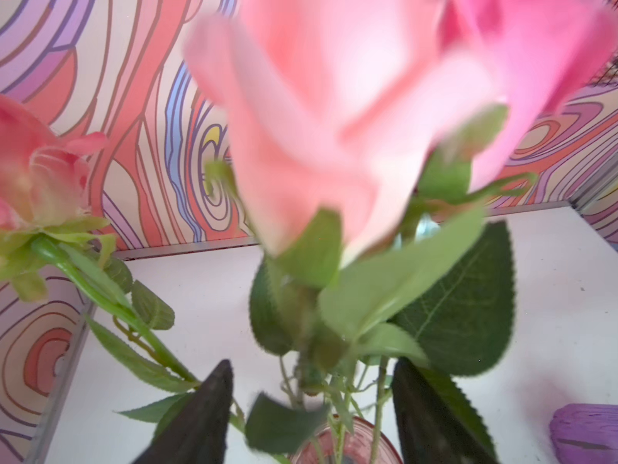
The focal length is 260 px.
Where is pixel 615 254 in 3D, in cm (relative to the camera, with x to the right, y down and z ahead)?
(69.2, 4.8, 58.0)

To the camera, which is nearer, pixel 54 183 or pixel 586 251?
pixel 54 183

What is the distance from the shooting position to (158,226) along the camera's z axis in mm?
554

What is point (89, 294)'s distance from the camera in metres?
0.112

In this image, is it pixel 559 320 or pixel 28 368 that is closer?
pixel 28 368

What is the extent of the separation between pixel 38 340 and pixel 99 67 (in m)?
0.423

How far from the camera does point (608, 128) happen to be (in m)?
0.544

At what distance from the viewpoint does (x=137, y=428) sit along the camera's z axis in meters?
0.386

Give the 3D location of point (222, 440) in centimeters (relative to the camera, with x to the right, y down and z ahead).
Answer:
(-2.9, 6.5, 8.7)

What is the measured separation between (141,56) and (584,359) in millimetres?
823

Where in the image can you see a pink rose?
(323,120)

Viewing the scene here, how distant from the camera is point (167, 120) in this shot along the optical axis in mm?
404

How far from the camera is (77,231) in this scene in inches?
4.32

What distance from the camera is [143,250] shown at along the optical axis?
0.581m

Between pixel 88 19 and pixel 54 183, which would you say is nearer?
pixel 54 183

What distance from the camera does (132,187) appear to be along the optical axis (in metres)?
0.476

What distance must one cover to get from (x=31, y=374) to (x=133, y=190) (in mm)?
317

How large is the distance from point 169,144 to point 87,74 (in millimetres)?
123
